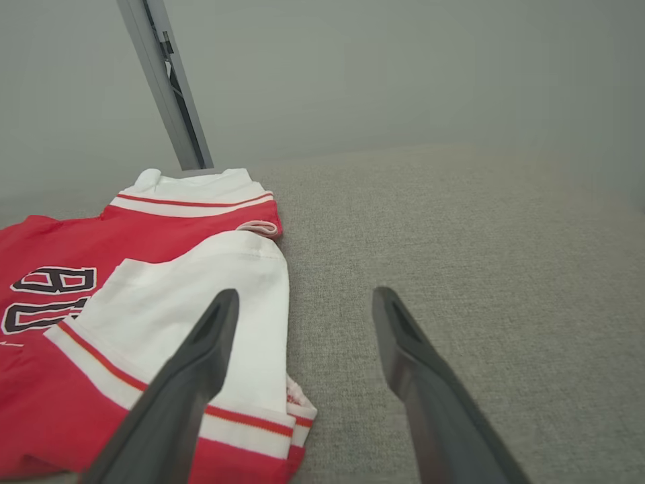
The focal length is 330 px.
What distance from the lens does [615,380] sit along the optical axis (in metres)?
0.150

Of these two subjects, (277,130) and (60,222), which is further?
(277,130)

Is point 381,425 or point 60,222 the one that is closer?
point 381,425

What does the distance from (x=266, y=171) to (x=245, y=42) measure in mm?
328

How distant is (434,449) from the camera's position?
62 millimetres

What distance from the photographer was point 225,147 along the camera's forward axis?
2.232 ft

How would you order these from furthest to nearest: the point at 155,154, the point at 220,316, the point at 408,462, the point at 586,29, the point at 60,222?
the point at 155,154 > the point at 586,29 > the point at 60,222 > the point at 408,462 > the point at 220,316

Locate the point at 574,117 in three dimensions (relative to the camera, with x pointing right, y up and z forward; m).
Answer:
(0.451, 0.222, 0.627)

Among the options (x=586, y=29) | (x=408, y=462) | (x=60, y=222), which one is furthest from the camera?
(x=586, y=29)

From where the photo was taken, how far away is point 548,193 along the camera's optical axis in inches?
11.44

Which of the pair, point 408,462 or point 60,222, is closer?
point 408,462

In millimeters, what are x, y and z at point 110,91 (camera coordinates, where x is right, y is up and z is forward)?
(-394, 281, 608)

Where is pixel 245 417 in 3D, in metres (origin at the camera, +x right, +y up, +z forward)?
(-0.031, -0.071, 0.128)

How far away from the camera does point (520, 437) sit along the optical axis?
134 mm

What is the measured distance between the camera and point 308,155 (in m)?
0.688

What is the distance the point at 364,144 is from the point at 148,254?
523mm

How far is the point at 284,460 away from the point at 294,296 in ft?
0.319

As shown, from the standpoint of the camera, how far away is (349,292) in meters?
0.203

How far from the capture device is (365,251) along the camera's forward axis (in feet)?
0.770

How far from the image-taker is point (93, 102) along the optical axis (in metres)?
0.619

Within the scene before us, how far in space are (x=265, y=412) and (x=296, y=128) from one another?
23.64 inches

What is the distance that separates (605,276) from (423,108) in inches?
19.72

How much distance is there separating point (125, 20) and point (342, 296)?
63.1cm
